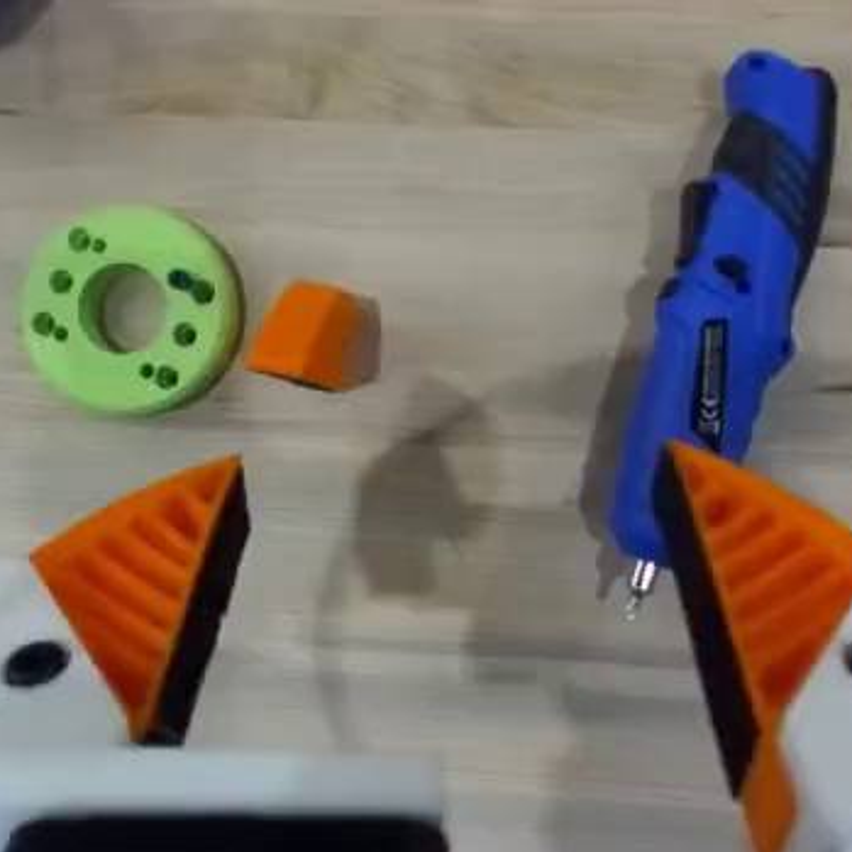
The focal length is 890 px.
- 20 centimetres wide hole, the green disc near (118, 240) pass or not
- Yes
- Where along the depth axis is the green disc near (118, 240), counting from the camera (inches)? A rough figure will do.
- 15 inches
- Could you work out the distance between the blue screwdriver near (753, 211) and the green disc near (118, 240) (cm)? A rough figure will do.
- 25 centimetres
